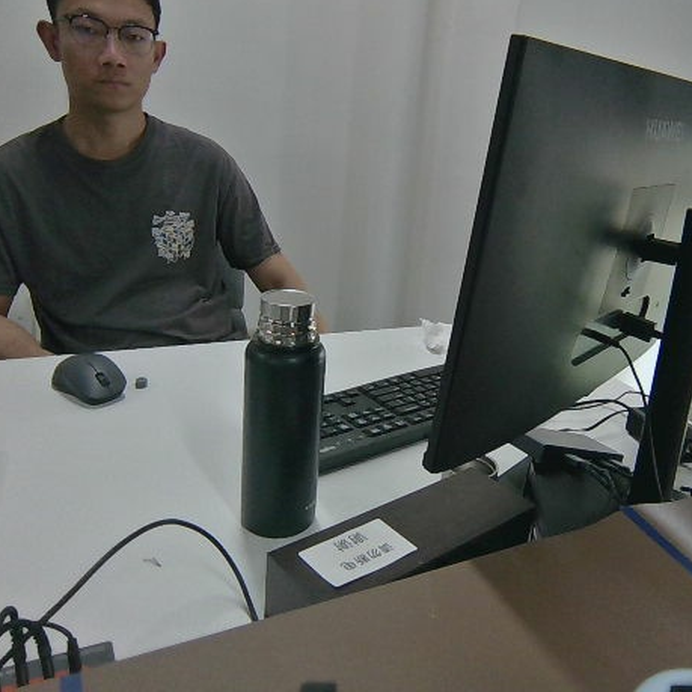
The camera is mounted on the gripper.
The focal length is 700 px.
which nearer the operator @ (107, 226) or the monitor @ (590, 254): monitor
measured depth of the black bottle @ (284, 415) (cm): 60.6
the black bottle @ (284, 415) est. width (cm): 6.7
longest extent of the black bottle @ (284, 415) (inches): 9.2
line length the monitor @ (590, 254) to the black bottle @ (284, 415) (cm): 29.8
